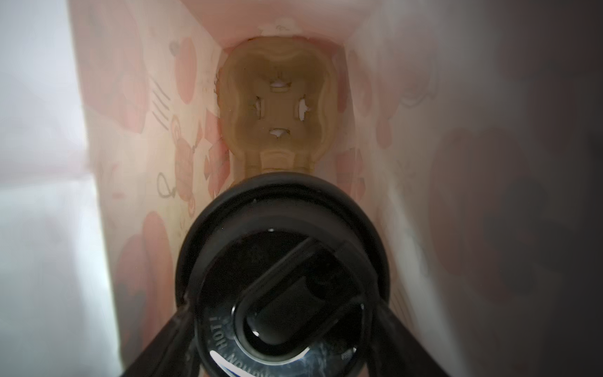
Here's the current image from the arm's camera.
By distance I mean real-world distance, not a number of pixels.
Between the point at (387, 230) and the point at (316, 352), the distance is 9cm.
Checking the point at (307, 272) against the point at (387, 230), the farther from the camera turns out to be the point at (387, 230).
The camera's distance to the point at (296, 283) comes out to 9cm.
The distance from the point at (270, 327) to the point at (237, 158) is 17cm.
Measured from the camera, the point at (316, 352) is 9cm away.
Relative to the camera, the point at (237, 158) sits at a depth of 23cm.
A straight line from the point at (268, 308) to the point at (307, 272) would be 2cm long.
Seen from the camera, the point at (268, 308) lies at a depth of 9cm.
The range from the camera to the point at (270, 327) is 9cm.
